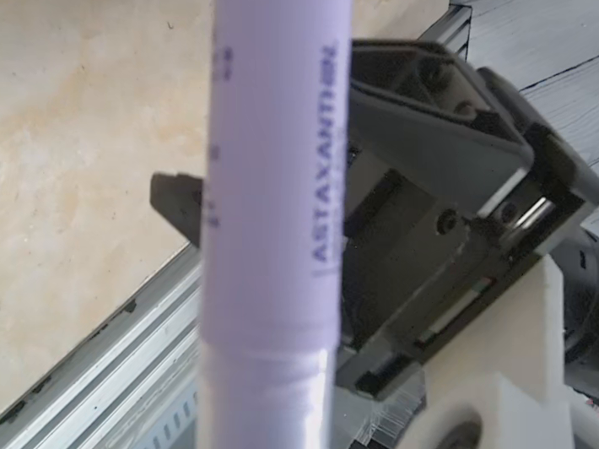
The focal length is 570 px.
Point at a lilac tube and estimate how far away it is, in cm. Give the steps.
Pixel: (268, 145)
Edges: (201, 312), (338, 317)
Size in pixels = √((338 − 201)² + (317 − 312)²) = 137 px
Real size ≈ 1.6 cm
Depth = focal length × real size ÷ size in pixels = 570 × 1.6 ÷ 137 = 6.7 cm
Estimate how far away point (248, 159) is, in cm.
6.3
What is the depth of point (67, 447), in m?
0.35
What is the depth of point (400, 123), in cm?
14.2
